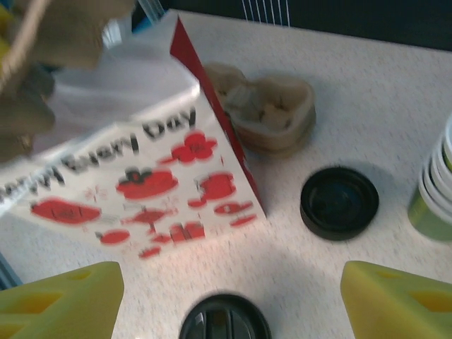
Query: Would pushing the mint cup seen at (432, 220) toward the gripper mean moving it rightward in the camera's view?
A: no
B: yes
Result: A
Query: After exchanging the positions of the brown cup carrier and the mint cup, would the camera see the mint cup as the more distant of the two?
A: yes
B: no
Result: A
Query: Treating the image as a 2D array with row 0 at the bottom, is the brown cup carrier in a lower-numbered row than the mint cup?
A: yes
B: no
Result: B
Query: From the camera's view, which of the two is not the leftmost: the brown cup carrier or the black lid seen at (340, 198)?
A: the brown cup carrier
B: the black lid
Result: B
Query: Is the black lid inside a full-height crop that spans from the image's left edge to the gripper?
A: yes
B: no
Result: B
